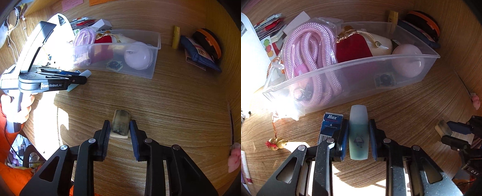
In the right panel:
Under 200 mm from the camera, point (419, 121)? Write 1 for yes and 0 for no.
1
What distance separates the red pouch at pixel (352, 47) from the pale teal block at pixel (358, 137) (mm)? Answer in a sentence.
They're about 121 mm apart.
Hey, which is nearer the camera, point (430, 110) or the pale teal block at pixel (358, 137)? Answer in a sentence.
The pale teal block at pixel (358, 137) is the nearer one.
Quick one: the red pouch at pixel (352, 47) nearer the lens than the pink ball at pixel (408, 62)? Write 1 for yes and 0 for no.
0
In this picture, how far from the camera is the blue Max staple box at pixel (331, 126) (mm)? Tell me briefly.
Somewhere near 117 mm.
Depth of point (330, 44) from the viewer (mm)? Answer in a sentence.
Its depth is about 106 mm.
